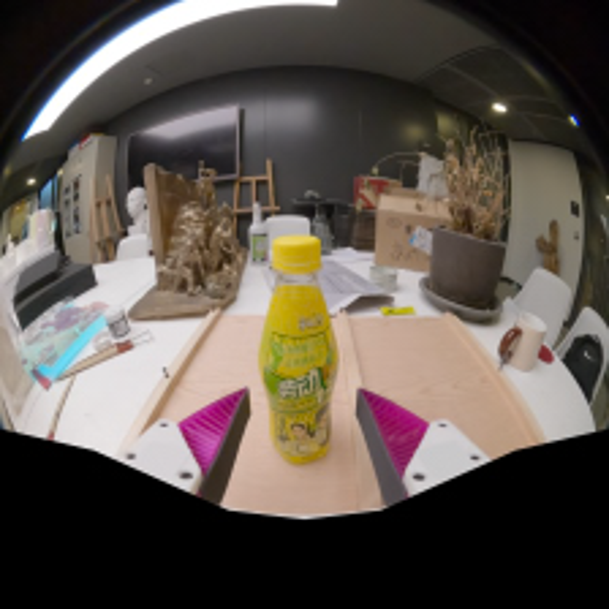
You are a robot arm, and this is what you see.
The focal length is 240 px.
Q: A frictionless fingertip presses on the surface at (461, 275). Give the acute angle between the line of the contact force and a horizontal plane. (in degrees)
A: 6
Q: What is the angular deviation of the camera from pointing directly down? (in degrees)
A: 64
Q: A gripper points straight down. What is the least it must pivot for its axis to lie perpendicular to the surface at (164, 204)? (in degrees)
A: 85
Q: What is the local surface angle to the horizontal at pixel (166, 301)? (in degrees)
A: 4
